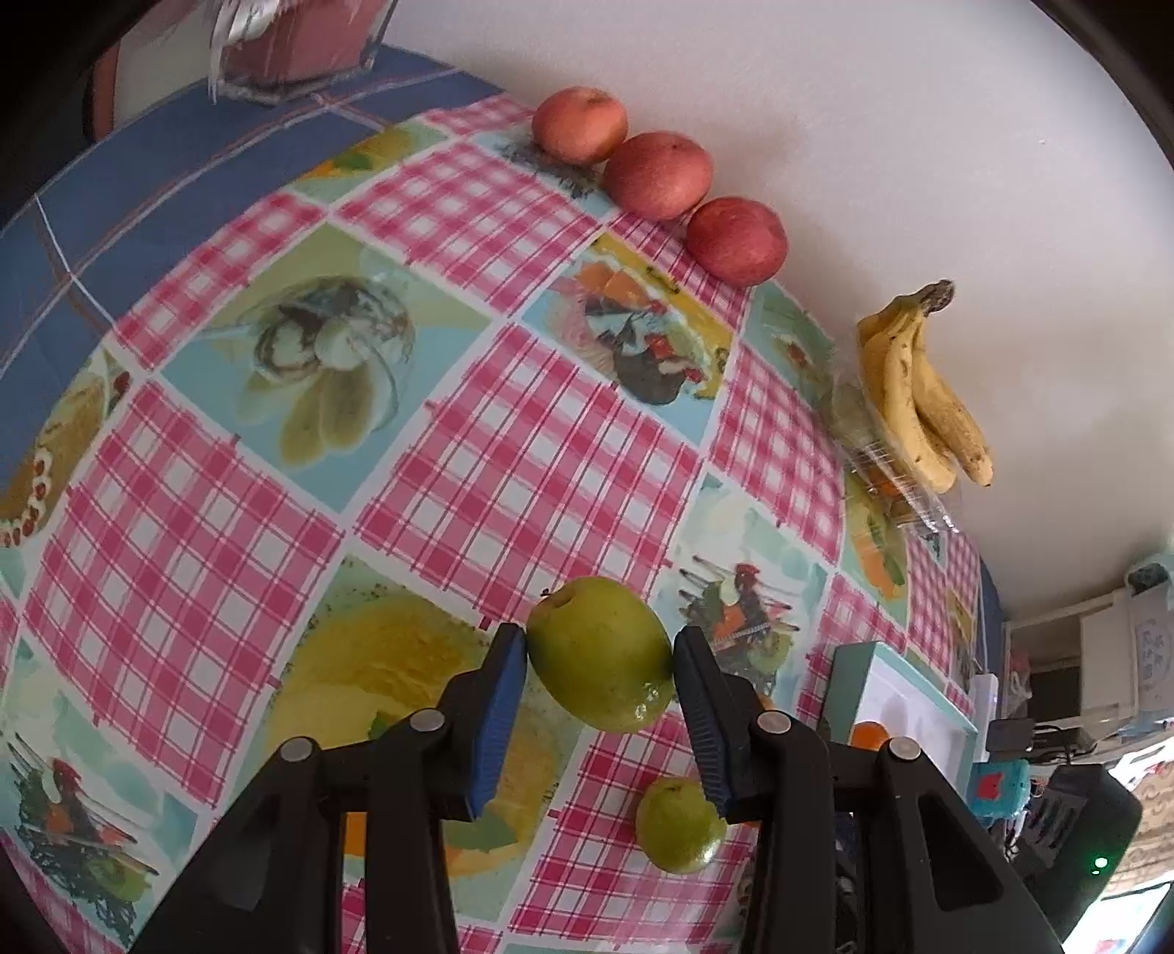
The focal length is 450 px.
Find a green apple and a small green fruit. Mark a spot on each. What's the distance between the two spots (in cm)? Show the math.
Green apple: pixel (601, 654), depth ≈ 10.6 cm
Small green fruit: pixel (679, 826), depth ≈ 14.7 cm
Gap across the image ≈ 9.6 cm
Depth gap = 14.7 - 10.6 = 4.1 cm
Total distance = √(gap across the image² + depth gap²) = √(9.6² + 4.1²) = 10.4 cm
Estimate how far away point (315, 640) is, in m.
0.13
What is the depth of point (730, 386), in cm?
26.6
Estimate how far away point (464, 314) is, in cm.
19.2
